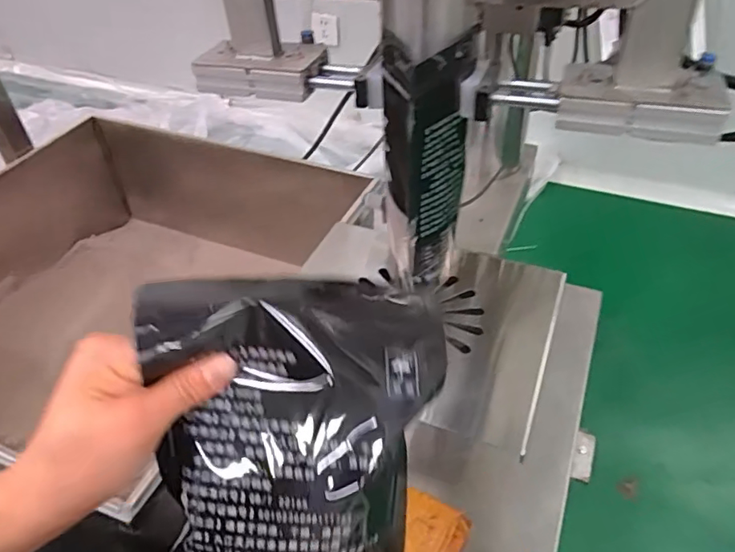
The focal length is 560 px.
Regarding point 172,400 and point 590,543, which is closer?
point 172,400

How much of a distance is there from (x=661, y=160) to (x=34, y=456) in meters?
1.828

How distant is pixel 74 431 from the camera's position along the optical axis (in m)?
0.256

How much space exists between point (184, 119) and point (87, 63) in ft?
2.876

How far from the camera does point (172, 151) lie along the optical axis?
1326mm

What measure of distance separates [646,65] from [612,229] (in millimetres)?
1206

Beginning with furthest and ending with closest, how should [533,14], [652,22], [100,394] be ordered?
[533,14]
[652,22]
[100,394]

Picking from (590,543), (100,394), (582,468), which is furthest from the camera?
(582,468)

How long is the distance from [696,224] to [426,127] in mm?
1409

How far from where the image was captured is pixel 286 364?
0.294 meters

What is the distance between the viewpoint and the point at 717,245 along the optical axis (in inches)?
57.94

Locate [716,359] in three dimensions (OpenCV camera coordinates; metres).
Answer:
(0.807, 0.194, 1.283)

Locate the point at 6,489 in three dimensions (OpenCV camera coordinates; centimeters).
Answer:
(-16.6, 9.8, 25.6)

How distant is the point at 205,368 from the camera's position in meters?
0.286

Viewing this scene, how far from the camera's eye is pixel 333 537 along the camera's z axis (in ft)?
0.928

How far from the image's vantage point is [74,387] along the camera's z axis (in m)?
0.260

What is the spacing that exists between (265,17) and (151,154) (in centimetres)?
96.6

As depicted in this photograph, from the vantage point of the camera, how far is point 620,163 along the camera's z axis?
1.699 m

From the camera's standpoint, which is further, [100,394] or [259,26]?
[259,26]

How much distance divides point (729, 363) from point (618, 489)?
1.834 ft

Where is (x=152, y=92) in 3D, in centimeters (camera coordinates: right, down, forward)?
(-90.6, -77.4, 234.6)

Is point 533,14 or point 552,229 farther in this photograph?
point 552,229

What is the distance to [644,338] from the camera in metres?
1.296
